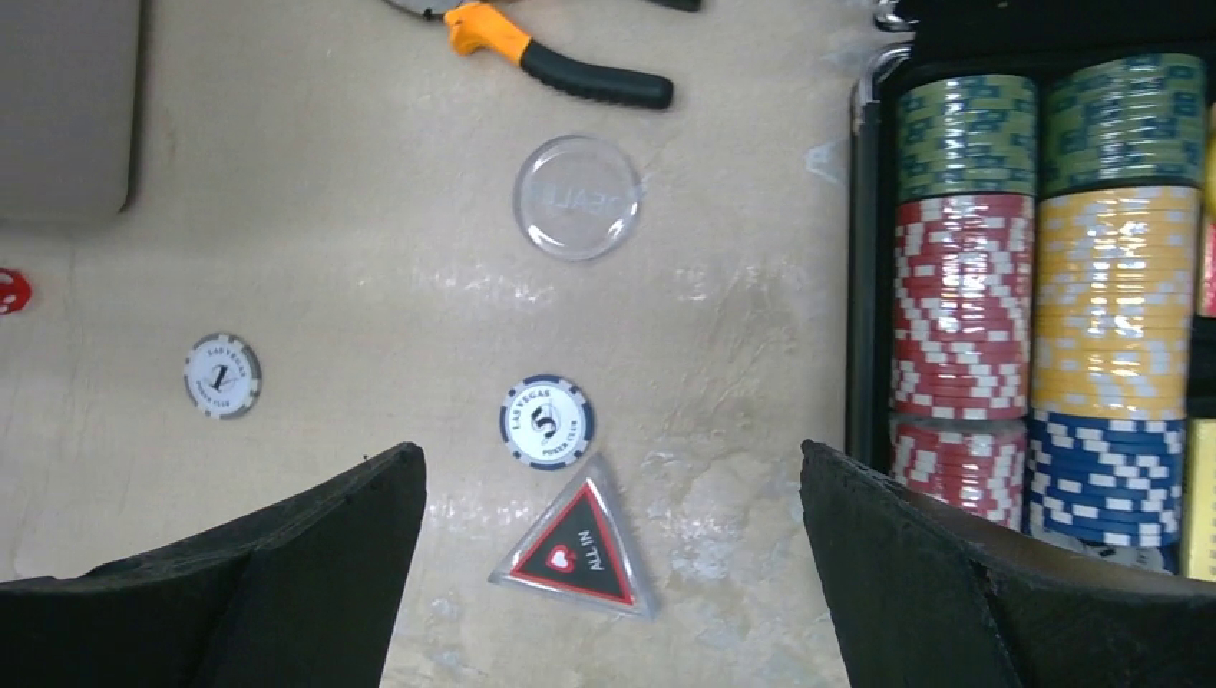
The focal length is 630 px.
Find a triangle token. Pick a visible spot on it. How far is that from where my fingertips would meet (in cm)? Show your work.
Where the fingertips would meet: at (611, 463), depth ≈ 14.8 cm
Triangle token: at (571, 559), depth ≈ 25.5 cm
Forward = object depth − fingertip depth = 25.5 − 14.8 = 10.7 cm
Right of the fingertips ≈ -1.8 cm
Down from the fingertips ≈ 5.9 cm
Total distance = √(forward² + right² + down²) = √(10.7² + (-1.8)² + 5.9²) = 12.4 cm
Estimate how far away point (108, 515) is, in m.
0.31
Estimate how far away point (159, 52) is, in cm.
28.4
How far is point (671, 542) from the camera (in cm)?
25.6
